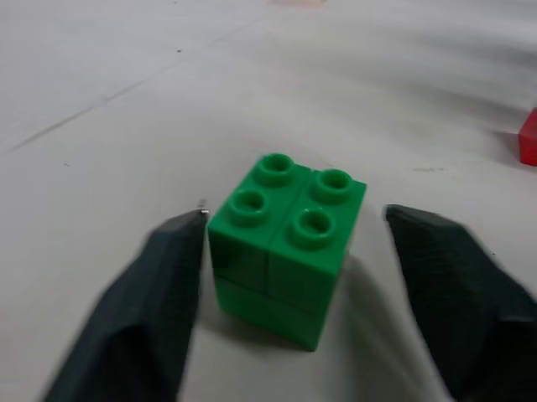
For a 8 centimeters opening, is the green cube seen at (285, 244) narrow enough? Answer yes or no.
Yes.
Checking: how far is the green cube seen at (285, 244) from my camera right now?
About 7.8 centimeters.
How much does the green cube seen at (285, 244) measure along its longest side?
5.0 centimeters, roughly.
